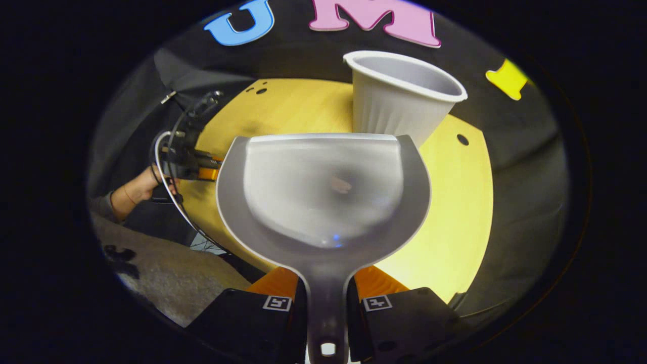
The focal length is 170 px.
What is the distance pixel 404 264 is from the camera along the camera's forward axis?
11.48 inches

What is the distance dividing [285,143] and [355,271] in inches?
6.61

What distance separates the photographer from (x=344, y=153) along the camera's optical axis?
182 mm

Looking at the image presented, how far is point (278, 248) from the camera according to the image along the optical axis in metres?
0.139

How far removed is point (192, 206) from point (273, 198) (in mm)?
445

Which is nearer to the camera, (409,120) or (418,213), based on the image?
(418,213)

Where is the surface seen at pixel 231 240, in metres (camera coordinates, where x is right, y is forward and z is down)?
(-0.240, 0.349, 0.160)

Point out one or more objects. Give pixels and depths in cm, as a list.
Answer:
- dustpan [324,186]: 17.7 cm

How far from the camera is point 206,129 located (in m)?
0.563

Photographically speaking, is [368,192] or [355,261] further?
[368,192]

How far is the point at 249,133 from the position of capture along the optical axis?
500 mm

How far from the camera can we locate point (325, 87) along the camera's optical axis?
1.852 feet

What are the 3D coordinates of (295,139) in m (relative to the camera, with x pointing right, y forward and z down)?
(-0.034, 0.181, -0.062)

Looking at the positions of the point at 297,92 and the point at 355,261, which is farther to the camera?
the point at 297,92

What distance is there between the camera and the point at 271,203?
0.171 meters

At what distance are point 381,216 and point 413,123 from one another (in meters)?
0.186

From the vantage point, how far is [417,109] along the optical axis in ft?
0.609

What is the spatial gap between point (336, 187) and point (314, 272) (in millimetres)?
103
